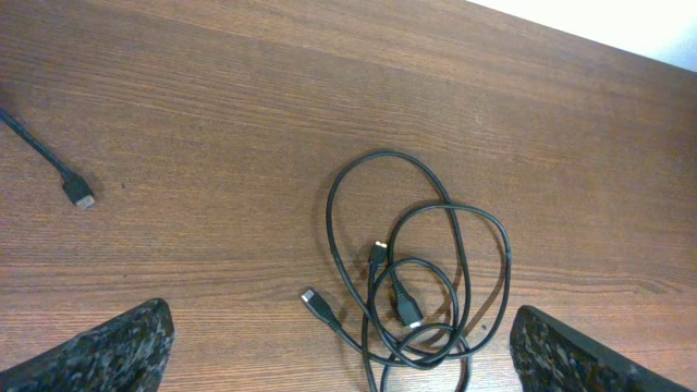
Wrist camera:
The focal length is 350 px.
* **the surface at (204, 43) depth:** 37cm
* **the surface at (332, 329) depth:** 32cm
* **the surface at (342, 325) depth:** 34cm
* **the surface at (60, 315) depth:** 27cm
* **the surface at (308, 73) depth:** 40cm
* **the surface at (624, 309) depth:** 47cm
